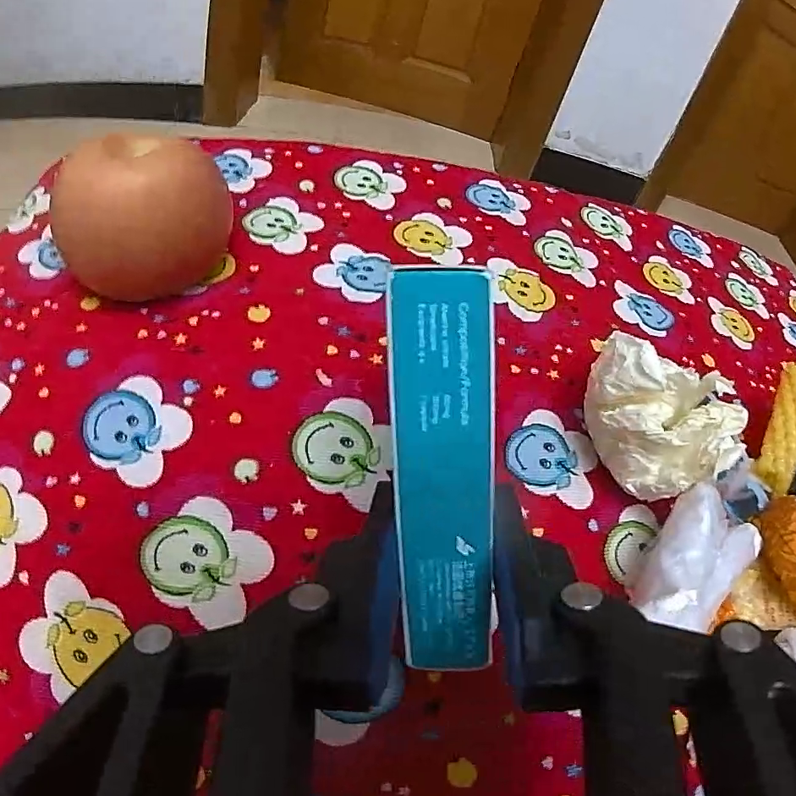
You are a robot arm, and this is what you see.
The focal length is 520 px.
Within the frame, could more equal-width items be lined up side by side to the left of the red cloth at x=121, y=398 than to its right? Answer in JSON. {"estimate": "no"}
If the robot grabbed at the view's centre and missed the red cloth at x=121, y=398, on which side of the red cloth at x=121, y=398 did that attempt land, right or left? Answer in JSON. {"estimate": "right"}
